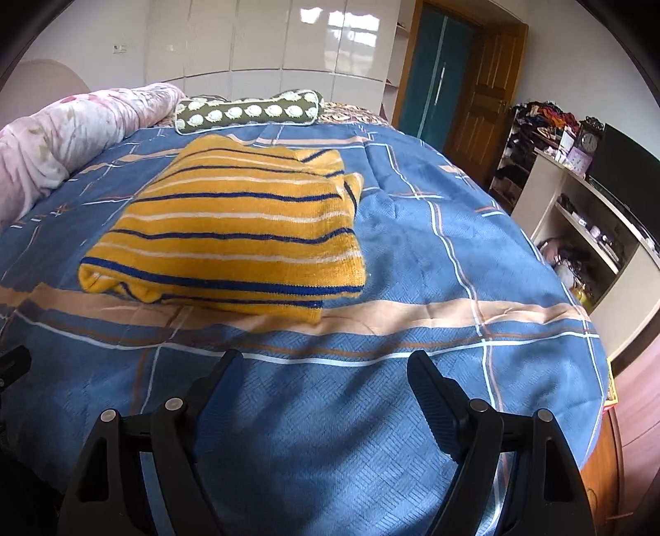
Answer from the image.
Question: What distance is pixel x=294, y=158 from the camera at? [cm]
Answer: 24.5

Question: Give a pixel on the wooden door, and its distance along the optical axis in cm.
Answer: x=482, y=103, 180.5 centimeters

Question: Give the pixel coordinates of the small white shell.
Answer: no small white shell in this image

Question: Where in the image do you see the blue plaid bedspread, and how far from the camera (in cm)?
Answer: x=412, y=263, 21.7 centimeters

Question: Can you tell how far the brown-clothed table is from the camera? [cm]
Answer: can't see any brown-clothed table

